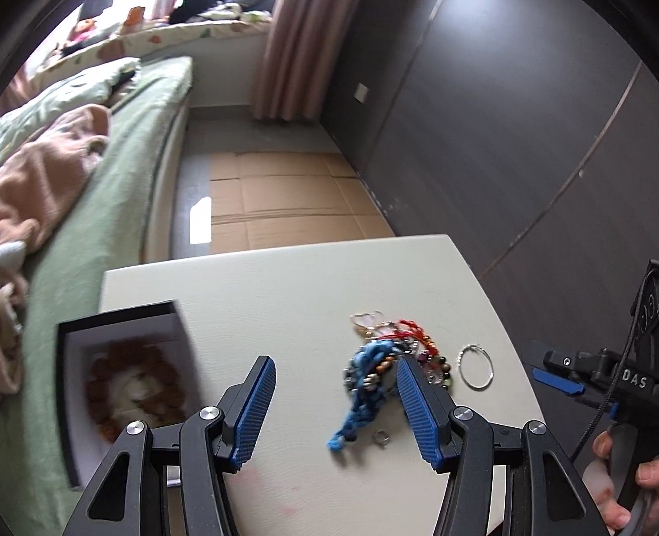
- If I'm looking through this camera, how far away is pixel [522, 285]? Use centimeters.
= 55.0
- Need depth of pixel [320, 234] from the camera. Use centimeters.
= 93.8
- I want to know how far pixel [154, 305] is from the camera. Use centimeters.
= 14.5
